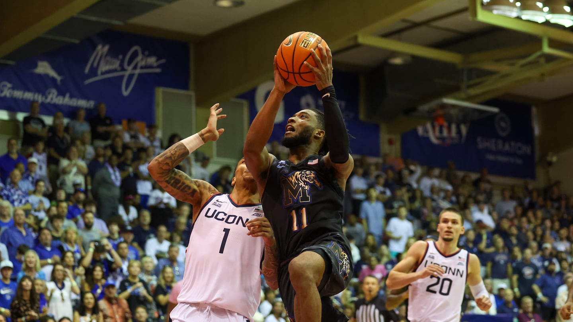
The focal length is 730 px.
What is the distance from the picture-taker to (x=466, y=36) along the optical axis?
64.2 ft

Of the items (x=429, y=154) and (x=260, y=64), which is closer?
(x=260, y=64)

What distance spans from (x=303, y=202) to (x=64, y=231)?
316 inches

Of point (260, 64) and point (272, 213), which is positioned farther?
point (260, 64)

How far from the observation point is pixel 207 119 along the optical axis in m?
18.3

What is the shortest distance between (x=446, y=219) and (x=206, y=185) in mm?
3349

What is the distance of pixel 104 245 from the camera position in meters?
12.1

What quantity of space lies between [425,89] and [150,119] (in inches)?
306

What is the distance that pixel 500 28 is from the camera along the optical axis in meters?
18.8

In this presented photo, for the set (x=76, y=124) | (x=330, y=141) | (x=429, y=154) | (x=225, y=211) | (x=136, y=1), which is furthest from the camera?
(x=429, y=154)

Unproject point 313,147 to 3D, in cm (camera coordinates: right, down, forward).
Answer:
(20, -10, 544)

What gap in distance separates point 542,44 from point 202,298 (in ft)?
45.7

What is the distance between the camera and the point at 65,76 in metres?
16.7

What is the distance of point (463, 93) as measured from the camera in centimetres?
1967

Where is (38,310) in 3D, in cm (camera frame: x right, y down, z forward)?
(-354, 213, 1041)

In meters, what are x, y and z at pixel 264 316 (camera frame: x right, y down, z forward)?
(-0.40, 2.74, 12.88)

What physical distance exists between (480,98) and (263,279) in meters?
9.54

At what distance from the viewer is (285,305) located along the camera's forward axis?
5.14 m

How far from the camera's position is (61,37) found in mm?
13875

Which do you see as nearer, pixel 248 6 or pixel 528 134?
pixel 248 6

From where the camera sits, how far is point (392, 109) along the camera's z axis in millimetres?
21578

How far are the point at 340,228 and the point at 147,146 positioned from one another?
10911 millimetres

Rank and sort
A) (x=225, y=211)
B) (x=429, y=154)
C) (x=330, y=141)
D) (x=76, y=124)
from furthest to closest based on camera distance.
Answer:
(x=429, y=154), (x=76, y=124), (x=225, y=211), (x=330, y=141)
